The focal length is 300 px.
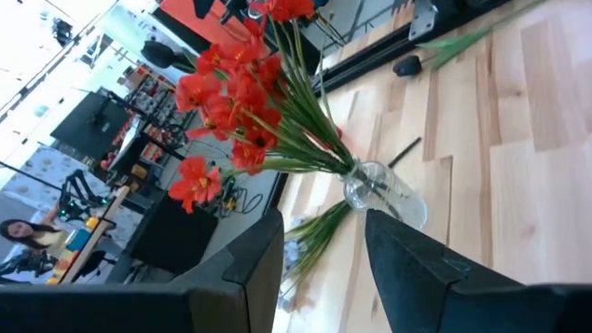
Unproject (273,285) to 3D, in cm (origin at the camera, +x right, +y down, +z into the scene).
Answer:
(-0.6, 3.4, 8.6)

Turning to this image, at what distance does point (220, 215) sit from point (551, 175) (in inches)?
112.23

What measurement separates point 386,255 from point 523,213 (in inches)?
11.53

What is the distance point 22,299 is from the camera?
0.04m

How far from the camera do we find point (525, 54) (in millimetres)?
396

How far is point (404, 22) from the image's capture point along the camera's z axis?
65.3 centimetres

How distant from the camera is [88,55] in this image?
481.6 cm

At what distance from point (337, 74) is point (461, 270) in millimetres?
739

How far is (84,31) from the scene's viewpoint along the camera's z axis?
4.80 m

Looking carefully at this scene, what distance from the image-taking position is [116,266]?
8.373 ft

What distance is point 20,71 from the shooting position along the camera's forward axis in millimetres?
4067

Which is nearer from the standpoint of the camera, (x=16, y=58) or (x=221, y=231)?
(x=221, y=231)

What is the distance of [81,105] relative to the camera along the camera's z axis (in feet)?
9.28

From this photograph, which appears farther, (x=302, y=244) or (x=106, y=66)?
(x=106, y=66)

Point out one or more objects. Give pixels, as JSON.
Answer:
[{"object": "glass vase", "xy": [384, 188]}]

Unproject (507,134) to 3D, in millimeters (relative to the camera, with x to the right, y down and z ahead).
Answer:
(251, -38, 353)

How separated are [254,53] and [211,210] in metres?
3.07

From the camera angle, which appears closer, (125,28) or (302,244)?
(302,244)
